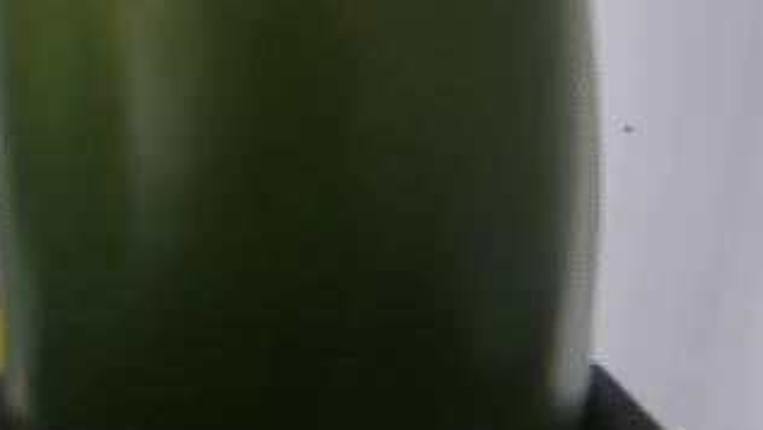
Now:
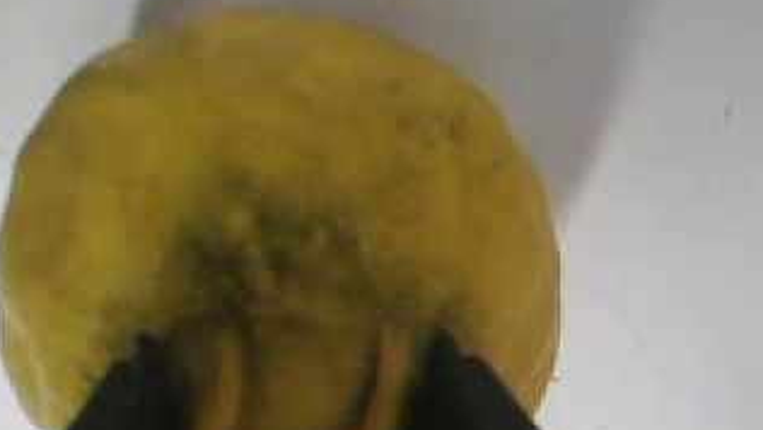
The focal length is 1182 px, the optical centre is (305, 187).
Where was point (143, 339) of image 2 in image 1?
moved
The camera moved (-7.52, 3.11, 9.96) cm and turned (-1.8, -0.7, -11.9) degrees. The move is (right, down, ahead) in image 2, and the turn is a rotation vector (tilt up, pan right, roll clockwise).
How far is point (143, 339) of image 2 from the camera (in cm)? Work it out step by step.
Same point in image 1: it moved, so can't triangulate
Depth ≈ 11.9 cm
